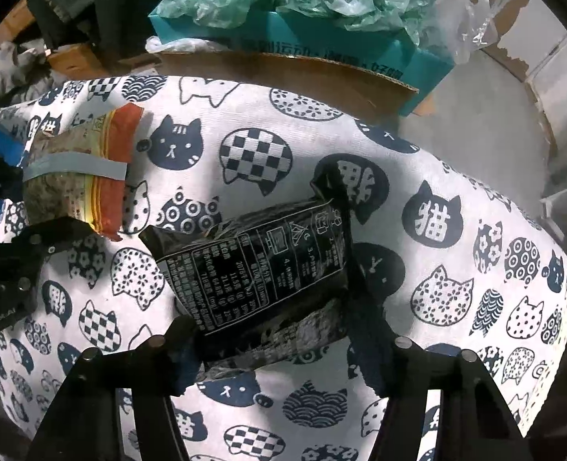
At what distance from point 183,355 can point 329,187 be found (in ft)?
0.33

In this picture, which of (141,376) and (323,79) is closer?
(141,376)

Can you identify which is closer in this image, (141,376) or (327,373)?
(141,376)

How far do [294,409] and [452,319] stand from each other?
113 mm

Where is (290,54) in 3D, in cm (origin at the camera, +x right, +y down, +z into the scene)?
(0.9, -19.4, 21.5)

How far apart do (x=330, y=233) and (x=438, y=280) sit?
7.7 centimetres

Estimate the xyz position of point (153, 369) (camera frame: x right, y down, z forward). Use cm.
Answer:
(-4.2, 4.5, 6.1)

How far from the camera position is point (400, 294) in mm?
122

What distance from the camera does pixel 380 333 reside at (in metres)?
0.08

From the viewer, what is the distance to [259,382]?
12.2 centimetres

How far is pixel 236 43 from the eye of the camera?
20.6 centimetres

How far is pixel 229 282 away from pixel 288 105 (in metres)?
0.10

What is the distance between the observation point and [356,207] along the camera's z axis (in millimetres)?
121

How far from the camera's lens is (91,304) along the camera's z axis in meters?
0.12

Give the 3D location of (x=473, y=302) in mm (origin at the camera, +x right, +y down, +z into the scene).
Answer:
(122, 45, 115)

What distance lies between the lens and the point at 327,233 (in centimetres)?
10.0

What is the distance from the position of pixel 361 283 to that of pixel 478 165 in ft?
2.50

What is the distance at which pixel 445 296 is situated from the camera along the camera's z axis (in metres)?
0.12

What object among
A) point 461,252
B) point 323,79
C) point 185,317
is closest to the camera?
point 185,317

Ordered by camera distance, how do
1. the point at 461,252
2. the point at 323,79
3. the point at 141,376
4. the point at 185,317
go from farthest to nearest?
the point at 323,79 → the point at 461,252 → the point at 185,317 → the point at 141,376

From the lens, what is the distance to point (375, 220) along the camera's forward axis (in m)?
0.12

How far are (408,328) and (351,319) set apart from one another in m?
0.05
